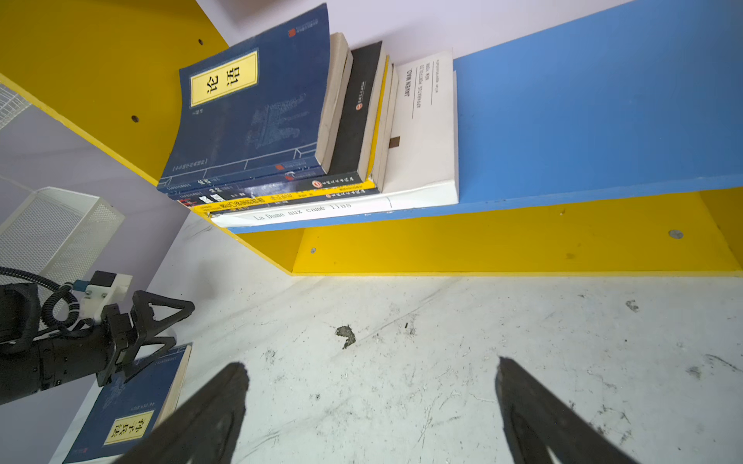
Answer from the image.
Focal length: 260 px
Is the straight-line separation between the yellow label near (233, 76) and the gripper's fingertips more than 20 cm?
yes

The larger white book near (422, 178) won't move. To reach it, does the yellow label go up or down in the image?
down

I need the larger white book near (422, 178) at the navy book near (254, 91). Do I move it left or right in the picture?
left

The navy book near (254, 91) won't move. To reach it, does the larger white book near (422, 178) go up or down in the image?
up

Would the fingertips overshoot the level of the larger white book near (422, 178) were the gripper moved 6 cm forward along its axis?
no

